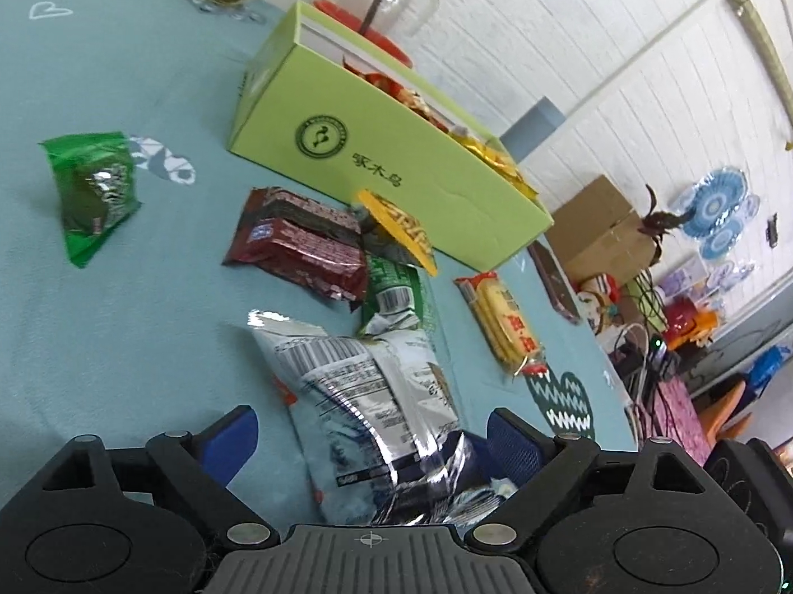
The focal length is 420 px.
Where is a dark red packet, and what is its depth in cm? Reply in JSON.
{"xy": [300, 240], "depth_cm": 21.7}
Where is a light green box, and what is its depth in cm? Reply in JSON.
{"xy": [310, 118], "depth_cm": 25.1}
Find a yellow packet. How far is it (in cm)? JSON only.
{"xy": [394, 235], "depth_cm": 24.6}
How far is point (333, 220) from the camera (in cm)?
24.2
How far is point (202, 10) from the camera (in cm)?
38.3
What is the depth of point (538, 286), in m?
0.534
